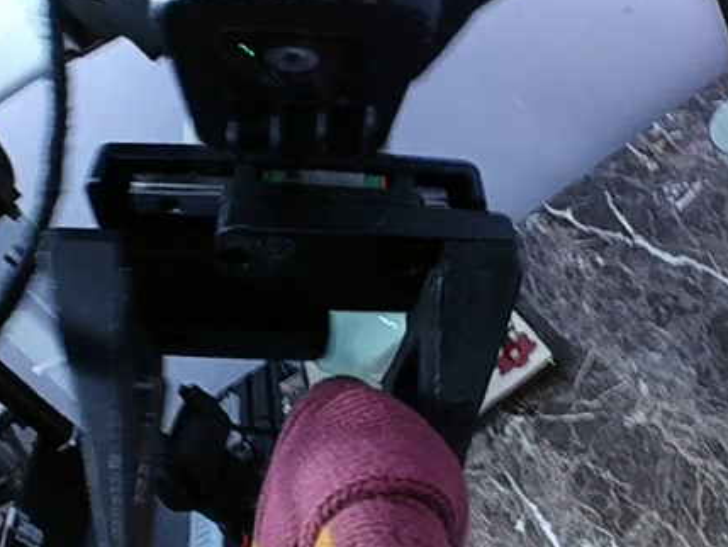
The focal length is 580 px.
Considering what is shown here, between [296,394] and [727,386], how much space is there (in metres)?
0.425

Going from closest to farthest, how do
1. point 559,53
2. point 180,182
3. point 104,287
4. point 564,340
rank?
point 104,287 < point 180,182 < point 564,340 < point 559,53

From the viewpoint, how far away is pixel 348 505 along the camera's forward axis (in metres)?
0.075

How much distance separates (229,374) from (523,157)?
436 millimetres

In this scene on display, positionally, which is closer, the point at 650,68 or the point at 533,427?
the point at 533,427

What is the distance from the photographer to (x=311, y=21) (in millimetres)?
74

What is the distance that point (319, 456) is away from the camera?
0.090 metres

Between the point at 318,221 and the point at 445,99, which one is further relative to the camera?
the point at 445,99

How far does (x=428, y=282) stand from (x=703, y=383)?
30.9 centimetres

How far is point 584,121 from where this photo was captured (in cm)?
62.8

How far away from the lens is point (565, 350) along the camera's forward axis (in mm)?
444

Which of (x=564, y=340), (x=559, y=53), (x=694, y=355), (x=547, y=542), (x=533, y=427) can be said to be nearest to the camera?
(x=547, y=542)

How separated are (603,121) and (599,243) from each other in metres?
0.206

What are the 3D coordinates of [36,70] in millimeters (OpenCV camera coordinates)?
(-137, -84, 207)

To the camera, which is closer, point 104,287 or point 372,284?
point 104,287

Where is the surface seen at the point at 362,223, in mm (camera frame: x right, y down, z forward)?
(0, -11, 130)

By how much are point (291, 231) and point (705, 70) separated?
71.7cm

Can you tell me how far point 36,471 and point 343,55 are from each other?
28.66 inches

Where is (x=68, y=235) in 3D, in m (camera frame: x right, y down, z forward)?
(-0.066, -0.008, 0.119)

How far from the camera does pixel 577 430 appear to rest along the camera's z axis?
386mm

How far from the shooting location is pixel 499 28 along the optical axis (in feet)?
1.860

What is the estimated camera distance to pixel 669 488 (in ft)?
1.020

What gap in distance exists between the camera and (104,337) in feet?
0.383
